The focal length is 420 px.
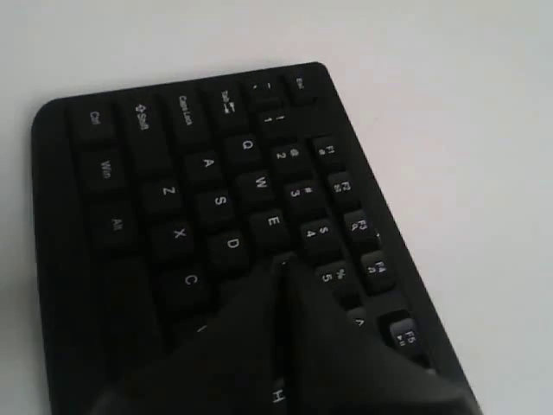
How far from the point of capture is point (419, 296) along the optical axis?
176 millimetres

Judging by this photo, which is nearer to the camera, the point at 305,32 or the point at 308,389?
the point at 308,389

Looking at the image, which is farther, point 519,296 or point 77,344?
point 519,296

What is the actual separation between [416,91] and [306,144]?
9.1 cm

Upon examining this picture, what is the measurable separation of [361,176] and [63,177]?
0.414ft

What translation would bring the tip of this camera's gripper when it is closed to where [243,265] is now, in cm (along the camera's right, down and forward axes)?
(-1.4, -0.4, 4.5)

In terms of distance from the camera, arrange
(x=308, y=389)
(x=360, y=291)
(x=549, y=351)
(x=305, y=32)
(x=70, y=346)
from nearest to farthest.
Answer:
(x=308, y=389) < (x=70, y=346) < (x=360, y=291) < (x=549, y=351) < (x=305, y=32)

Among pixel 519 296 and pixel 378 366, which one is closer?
pixel 378 366

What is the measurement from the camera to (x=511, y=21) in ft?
0.948

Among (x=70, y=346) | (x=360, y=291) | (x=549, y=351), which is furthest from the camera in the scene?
(x=549, y=351)

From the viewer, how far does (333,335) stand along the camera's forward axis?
0.244ft

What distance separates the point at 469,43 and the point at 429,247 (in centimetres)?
14.4

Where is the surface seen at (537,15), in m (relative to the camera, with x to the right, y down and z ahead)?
(0.181, -0.120, 0.297)

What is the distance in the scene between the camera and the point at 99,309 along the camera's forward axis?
153 mm

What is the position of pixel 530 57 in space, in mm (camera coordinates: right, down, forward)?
(164, -85, 277)

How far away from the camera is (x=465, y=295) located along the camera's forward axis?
20.1cm

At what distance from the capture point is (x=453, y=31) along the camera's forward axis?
273 millimetres

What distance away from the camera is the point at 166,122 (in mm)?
186

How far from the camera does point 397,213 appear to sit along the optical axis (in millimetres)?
211

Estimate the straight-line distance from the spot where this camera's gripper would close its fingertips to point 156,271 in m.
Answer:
0.061

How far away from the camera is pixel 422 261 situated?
8.00 inches

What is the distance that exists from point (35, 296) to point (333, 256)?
0.382ft

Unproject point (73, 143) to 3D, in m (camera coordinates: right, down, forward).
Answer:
(-0.084, -0.019, 0.177)

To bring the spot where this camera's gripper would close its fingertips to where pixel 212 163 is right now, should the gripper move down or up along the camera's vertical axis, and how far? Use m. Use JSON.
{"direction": "up", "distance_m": 0.045}

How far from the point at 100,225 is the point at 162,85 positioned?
71mm

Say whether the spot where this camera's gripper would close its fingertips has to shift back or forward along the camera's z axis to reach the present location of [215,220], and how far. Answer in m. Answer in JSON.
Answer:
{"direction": "forward", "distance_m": 0.051}

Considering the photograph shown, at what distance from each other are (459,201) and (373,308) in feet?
0.281
